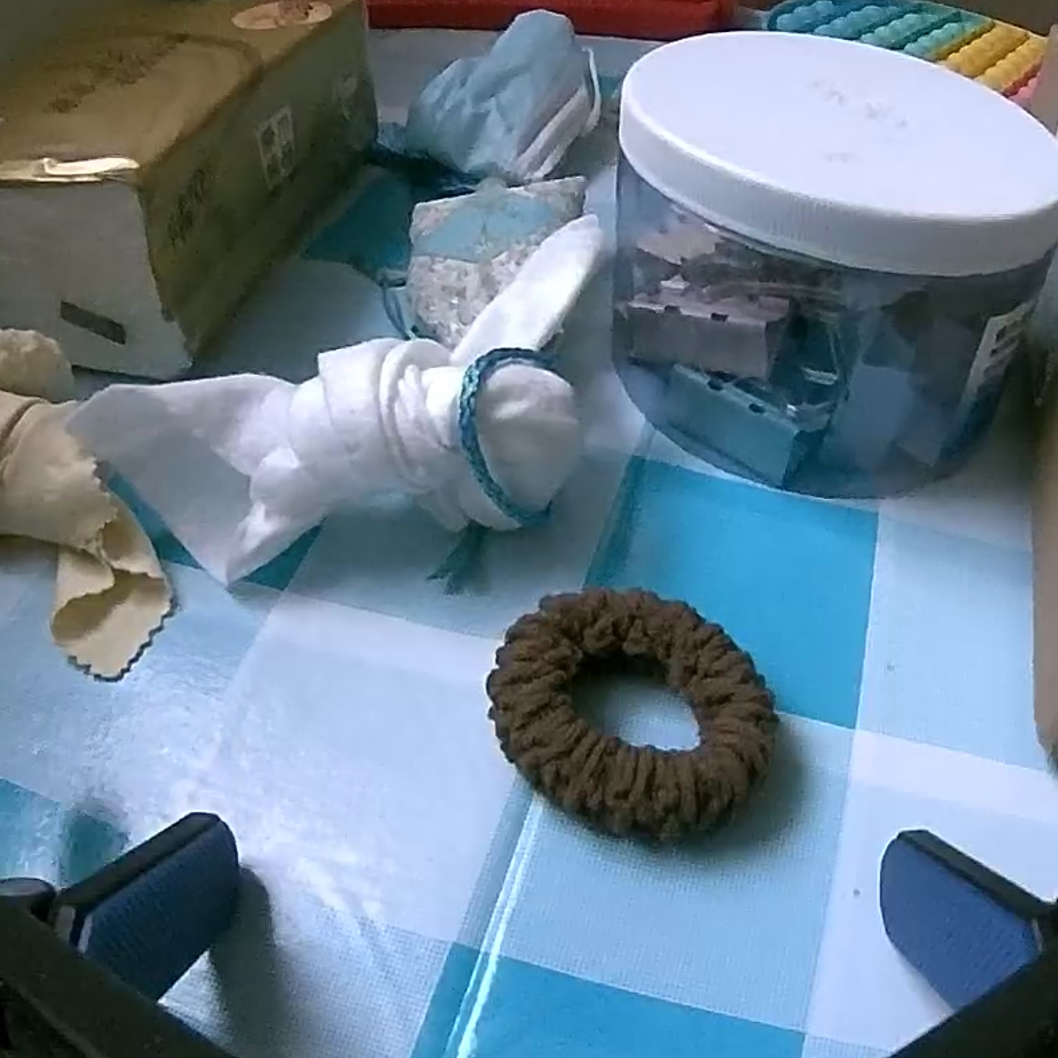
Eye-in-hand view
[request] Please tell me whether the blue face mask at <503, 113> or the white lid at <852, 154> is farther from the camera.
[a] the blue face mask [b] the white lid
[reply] [a] the blue face mask
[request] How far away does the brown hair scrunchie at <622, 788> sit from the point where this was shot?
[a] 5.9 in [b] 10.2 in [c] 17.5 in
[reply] [a] 5.9 in
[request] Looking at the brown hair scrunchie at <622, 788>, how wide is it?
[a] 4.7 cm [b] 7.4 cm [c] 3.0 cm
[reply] [a] 4.7 cm
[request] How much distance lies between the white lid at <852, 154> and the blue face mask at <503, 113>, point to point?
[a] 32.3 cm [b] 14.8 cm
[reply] [b] 14.8 cm
